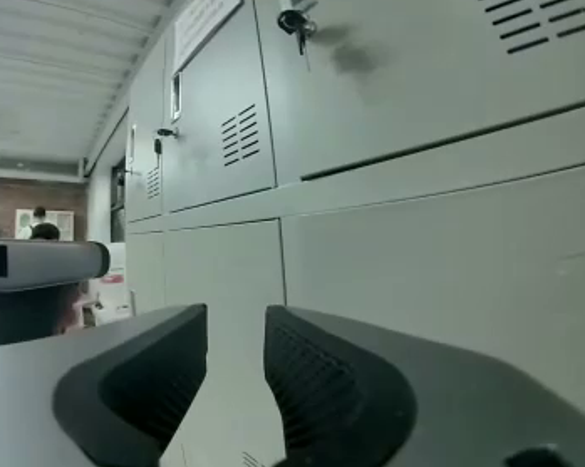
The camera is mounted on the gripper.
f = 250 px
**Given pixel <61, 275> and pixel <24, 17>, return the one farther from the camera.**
pixel <24, 17>

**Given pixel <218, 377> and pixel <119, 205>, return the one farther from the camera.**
pixel <119, 205>

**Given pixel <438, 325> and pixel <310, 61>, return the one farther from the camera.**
pixel <310, 61>

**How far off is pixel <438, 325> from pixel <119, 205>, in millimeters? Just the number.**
3854

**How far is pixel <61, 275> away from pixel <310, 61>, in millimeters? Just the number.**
260

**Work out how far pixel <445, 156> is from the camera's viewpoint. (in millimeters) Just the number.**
151

